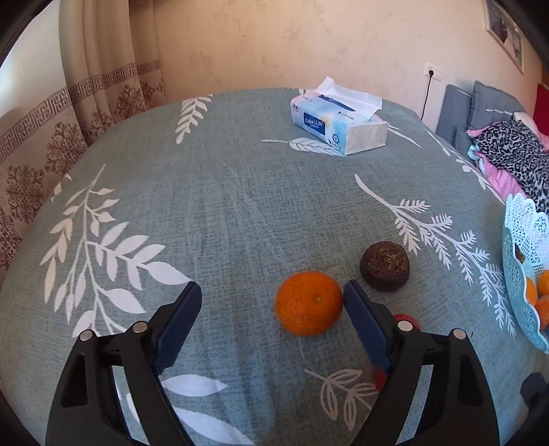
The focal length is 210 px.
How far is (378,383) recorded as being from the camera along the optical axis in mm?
92

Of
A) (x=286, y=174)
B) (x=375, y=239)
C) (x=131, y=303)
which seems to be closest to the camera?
(x=131, y=303)

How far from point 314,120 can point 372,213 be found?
0.524 feet

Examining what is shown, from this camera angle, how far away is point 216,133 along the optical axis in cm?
28.9

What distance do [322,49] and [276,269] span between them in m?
1.08

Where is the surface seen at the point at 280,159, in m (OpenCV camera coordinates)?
(0.010, -0.079, 0.239)

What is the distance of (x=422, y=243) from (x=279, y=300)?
5.76 inches

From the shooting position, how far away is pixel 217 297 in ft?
0.45

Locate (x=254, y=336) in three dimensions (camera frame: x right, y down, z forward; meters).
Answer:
(-0.011, 0.070, 0.121)

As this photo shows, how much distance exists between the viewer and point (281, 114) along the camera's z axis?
32.8 cm

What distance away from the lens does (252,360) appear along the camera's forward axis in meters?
0.11

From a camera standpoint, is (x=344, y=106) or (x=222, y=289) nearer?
(x=222, y=289)

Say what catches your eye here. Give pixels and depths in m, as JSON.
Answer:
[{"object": "orange", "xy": [309, 303], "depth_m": 0.106}, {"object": "table", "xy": [240, 206], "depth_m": 0.192}, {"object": "dark brown round fruit", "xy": [384, 266], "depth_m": 0.129}, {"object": "tissue pack", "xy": [338, 125], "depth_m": 0.229}]

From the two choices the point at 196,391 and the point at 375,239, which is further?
the point at 375,239

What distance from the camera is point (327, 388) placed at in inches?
3.78

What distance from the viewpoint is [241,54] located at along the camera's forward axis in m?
0.72

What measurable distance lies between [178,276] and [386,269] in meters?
0.15

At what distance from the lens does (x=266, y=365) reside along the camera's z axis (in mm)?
108
